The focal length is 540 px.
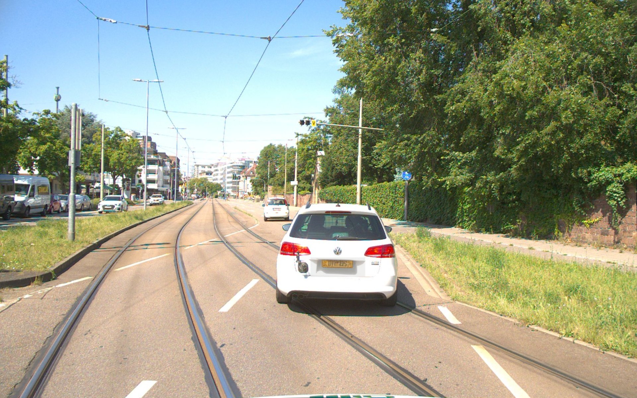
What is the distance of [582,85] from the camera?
18.0 m

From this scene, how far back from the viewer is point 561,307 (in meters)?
7.19

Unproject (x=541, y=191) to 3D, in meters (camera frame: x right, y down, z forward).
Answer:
(8.28, -0.16, 20.31)

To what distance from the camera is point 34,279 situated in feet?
29.3

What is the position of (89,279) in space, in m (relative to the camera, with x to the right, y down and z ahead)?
(-4.36, 1.49, 9.95)

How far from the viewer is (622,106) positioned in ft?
56.4

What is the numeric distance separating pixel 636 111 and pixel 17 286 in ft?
57.0

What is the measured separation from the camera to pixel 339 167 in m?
57.6

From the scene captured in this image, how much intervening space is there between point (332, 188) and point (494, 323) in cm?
4836

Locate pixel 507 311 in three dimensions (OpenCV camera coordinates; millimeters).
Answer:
(2594, 1555, 7563)

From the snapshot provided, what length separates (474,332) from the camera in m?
6.66

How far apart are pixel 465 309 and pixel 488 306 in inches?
16.3

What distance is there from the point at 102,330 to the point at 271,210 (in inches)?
1131

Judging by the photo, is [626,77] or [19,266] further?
[626,77]

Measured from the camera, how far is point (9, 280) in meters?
8.67

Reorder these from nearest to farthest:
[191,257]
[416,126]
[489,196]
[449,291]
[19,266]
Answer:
1. [449,291]
2. [19,266]
3. [191,257]
4. [489,196]
5. [416,126]

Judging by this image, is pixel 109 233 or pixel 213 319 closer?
pixel 213 319

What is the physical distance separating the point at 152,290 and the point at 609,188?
569 inches

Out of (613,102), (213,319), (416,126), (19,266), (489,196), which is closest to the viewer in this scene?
(213,319)

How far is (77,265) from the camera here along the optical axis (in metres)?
11.9

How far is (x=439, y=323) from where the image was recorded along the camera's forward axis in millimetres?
7045

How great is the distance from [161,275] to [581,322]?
7599mm

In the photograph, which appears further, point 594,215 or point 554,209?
point 554,209
